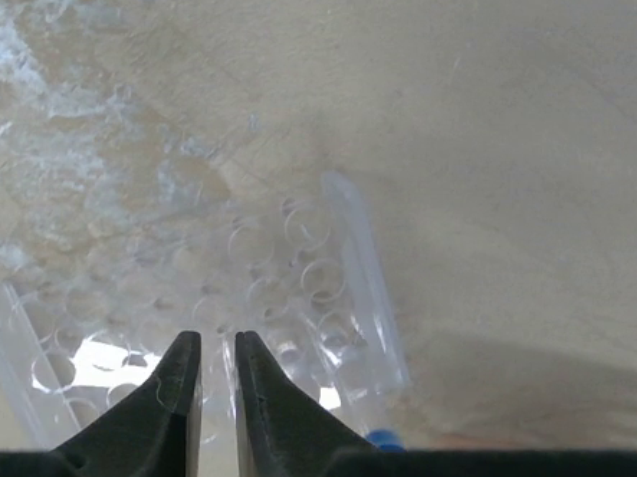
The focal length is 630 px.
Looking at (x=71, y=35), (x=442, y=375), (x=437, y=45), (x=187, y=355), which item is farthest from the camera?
(x=442, y=375)

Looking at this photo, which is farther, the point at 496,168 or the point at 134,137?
the point at 496,168

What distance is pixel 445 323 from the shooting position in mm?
261

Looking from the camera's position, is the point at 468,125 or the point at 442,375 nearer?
the point at 468,125

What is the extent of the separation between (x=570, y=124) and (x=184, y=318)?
161mm

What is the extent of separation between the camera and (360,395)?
10.30 inches

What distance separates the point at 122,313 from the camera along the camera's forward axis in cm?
23.1

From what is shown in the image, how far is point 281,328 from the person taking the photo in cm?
24.6

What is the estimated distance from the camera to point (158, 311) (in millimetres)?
234

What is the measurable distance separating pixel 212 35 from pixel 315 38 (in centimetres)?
3.6

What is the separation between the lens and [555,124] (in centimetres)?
24.8

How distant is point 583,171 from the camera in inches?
10.04

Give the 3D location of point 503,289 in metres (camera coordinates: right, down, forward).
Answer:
(0.073, 0.021, 0.262)

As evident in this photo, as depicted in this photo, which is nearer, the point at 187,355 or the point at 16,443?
the point at 187,355

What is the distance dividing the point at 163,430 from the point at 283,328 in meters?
0.16

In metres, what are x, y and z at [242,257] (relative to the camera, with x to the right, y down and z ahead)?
(-0.029, 0.007, 0.235)

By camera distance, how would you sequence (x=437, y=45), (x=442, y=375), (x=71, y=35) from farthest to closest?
(x=442, y=375) > (x=437, y=45) > (x=71, y=35)

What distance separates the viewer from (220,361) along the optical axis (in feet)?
0.80

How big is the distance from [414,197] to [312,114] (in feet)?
0.17

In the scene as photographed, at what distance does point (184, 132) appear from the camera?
0.718 feet

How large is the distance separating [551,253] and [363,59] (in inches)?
4.25

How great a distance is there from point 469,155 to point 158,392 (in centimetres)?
17.5

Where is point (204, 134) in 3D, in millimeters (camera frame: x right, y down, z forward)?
(-41, -37, 221)
